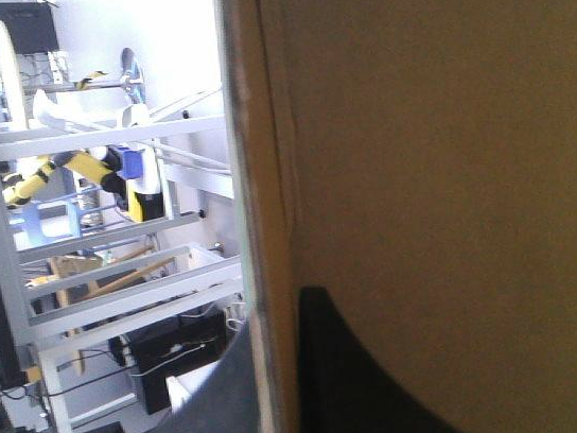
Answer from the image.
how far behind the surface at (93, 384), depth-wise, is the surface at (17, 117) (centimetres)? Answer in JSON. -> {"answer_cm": 112}
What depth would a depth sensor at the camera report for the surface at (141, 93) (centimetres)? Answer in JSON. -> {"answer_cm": 368}
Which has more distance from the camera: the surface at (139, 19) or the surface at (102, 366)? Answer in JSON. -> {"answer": "surface at (139, 19)"}
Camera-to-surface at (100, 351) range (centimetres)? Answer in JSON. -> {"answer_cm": 225}
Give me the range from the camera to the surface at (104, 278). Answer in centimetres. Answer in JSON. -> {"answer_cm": 313}
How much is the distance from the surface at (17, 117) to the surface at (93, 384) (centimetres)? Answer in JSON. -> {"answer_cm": 194}
